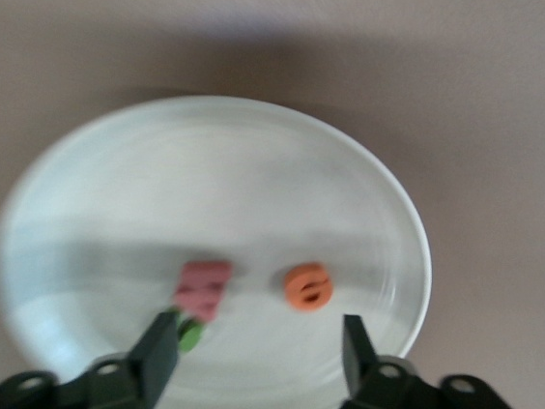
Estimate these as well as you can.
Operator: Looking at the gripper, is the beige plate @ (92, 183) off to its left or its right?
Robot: left
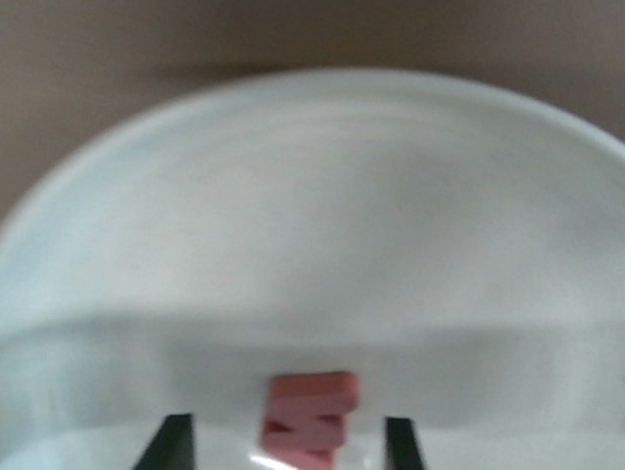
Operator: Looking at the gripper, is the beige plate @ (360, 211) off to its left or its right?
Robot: right
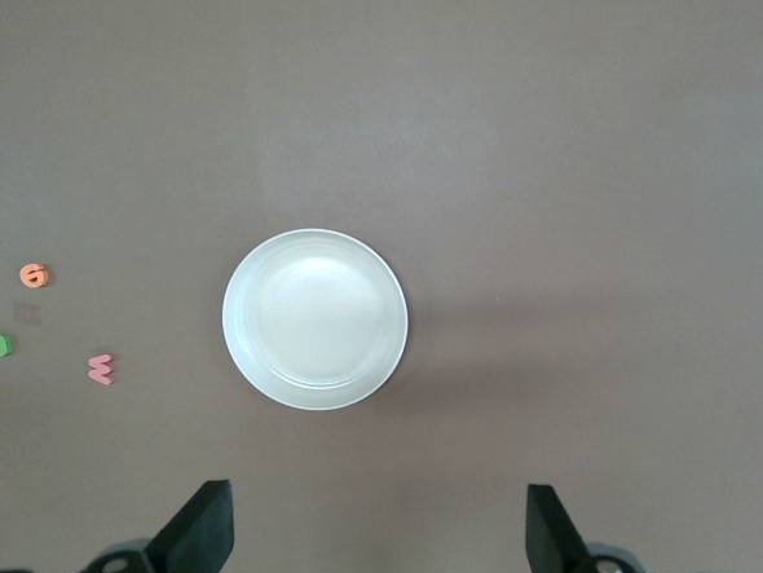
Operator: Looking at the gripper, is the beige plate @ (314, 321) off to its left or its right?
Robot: left
